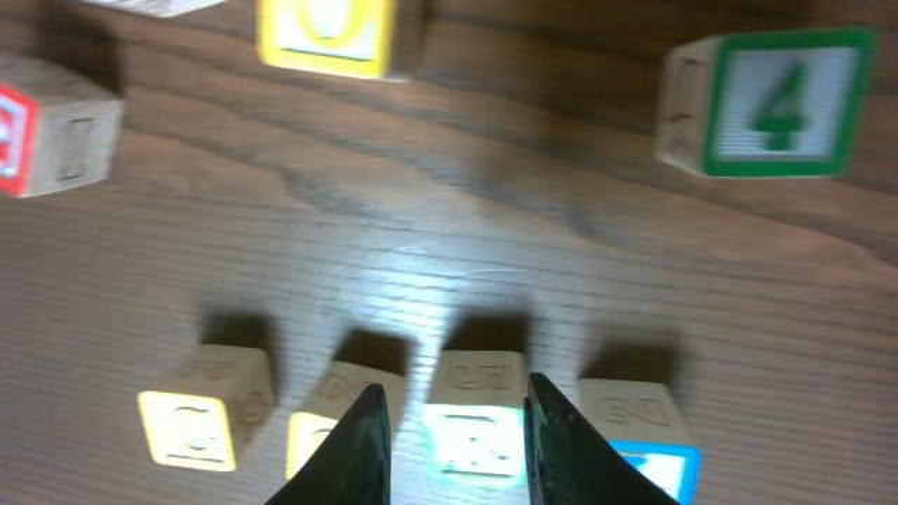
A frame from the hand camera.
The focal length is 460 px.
[request] With the camera looking straight north, which compass direction, east or west, leads from the blue-framed white wooden cube near <627, 407> toward the wooden letter block near <206, 406>? Format: JSON
[reply] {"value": "west"}
[request] Suppose the separate green-bordered cube near <762, 96> is dragged straight away from the blue-framed white wooden cube near <627, 407>. Which way does it move in the camera's view, right or left? Format: JSON
[reply] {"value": "right"}
[request] Filling the blank in 'the separate green-bordered cube near <762, 96> is to the ___ of the wooden letter block near <206, 406>', which word makes it false, left or right? Format: JSON
[reply] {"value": "left"}
[request] Moving your eyes downward from the top of the picture, which do you hit first: the separate green-bordered cube near <762, 96> or the blue-framed white wooden cube near <627, 407>? Format: JSON
[reply] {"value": "the separate green-bordered cube"}
